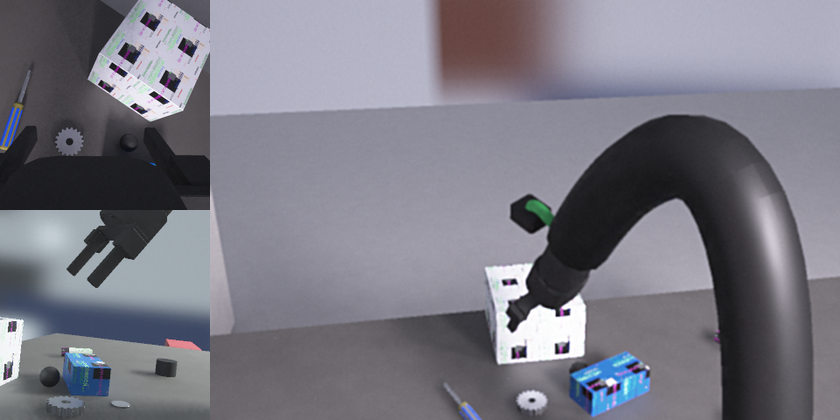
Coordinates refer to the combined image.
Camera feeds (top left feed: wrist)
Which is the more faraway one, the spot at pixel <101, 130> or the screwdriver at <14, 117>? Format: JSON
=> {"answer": "spot at pixel <101, 130>"}
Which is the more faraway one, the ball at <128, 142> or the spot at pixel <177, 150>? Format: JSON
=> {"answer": "spot at pixel <177, 150>"}
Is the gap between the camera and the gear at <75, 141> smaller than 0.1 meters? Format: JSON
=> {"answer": false}
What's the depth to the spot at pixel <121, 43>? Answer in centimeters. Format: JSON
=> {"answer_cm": 24.9}
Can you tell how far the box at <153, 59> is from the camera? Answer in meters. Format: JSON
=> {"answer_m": 0.257}
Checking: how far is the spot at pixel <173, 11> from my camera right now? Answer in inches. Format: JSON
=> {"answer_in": 11.4}
